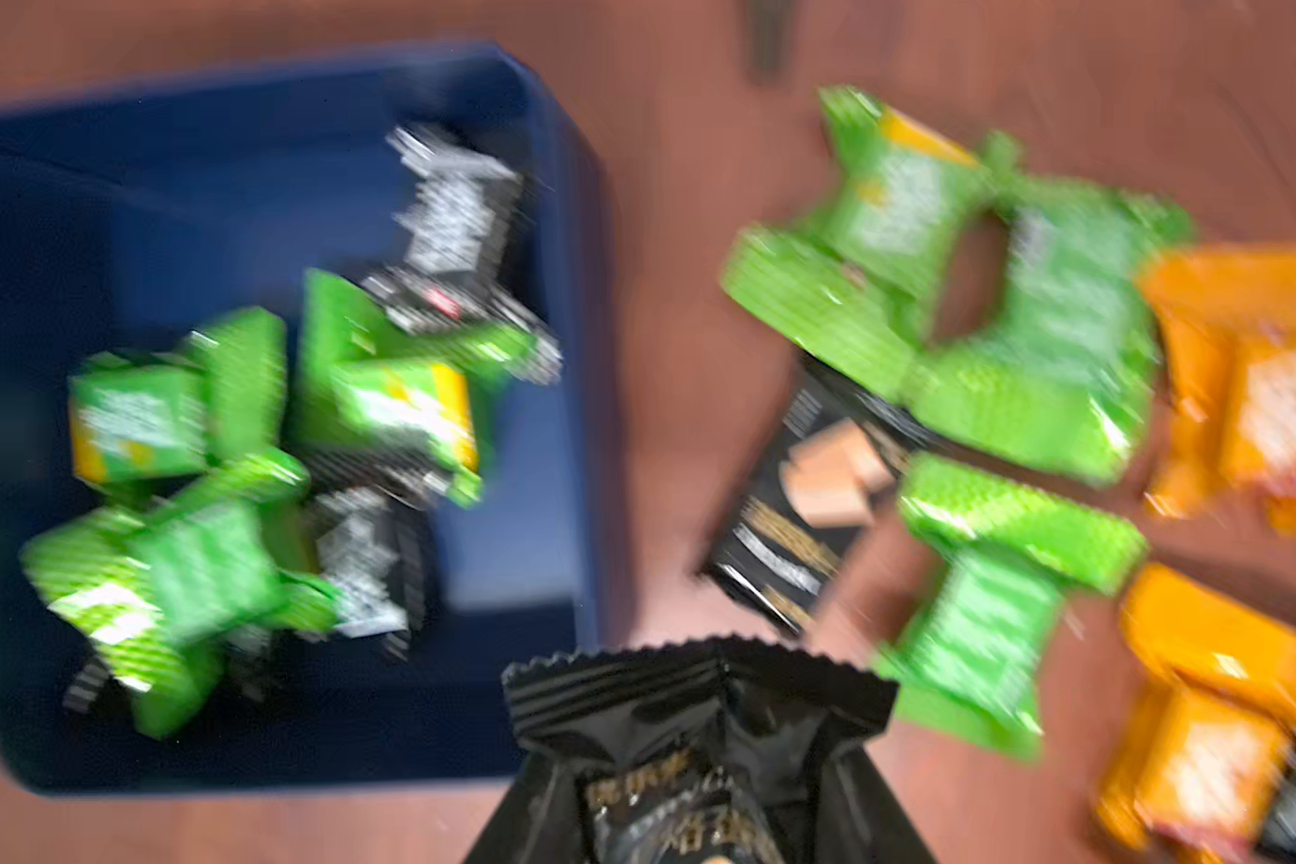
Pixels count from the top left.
[request] In standard pixel coordinates, does the green packet located at 1036,389 have a smaller x-coordinate than the black cookie packet located at 833,458?
[reply] No
[request] So that the arms' paths don't cross, which object should the left-hand arm in the image handle, the green packet located at 1036,389 or the black cookie packet located at 833,458?
[reply] The black cookie packet
